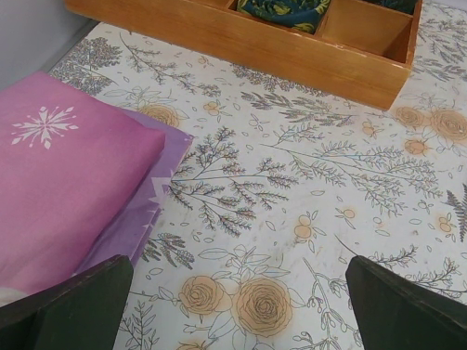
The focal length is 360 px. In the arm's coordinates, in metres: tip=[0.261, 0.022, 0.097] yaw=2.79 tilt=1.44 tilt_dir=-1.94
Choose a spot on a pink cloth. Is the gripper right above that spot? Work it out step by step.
Pink cloth: at (47, 161)
Spot straight below the gripper: (224, 326)
Error right in the picture ≈ -0.113 m
Error up in the picture ≈ 0.082 m
Picture right, in the arm's axes = (cos(yaw), sin(yaw)) = (cos(2.79), sin(2.79)) = (-0.939, 0.344)
Picture up, in the arm's axes = (-sin(yaw), cos(yaw)) = (-0.344, -0.939)
Move = error right * picture right + error up * picture up = -0.113 * (-0.939, 0.344) + 0.082 * (-0.344, -0.939) = (0.078, -0.116) m
Target = tip + move = (0.261, 0.022) + (0.078, -0.116) = (0.339, -0.094) m
Distance to move = sqrt(0.078^2 + (-0.116)^2) = 0.140 m
Lined up (within 0.02 m)? 0.140 >= 0.02, so no
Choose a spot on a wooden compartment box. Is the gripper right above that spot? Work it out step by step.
Wooden compartment box: at (357, 57)
Spot straight below the gripper: (224, 326)
Error right in the picture ≈ 0.106 m
Error up in the picture ≈ 0.222 m
Picture right, in the arm's axes = (cos(yaw), sin(yaw)) = (cos(2.79), sin(2.79)) = (-0.939, 0.344)
Picture up, in the arm's axes = (-sin(yaw), cos(yaw)) = (-0.344, -0.939)
Move = error right * picture right + error up * picture up = 0.106 * (-0.939, 0.344) + 0.222 * (-0.344, -0.939) = (-0.176, -0.172) m
Target = tip + move = (0.261, 0.022) + (-0.176, -0.172) = (0.085, -0.150) m
Distance to move = sqrt((-0.176)^2 + (-0.172)^2) = 0.246 m
Lined up (within 0.02 m)? 0.246 >= 0.02, so no
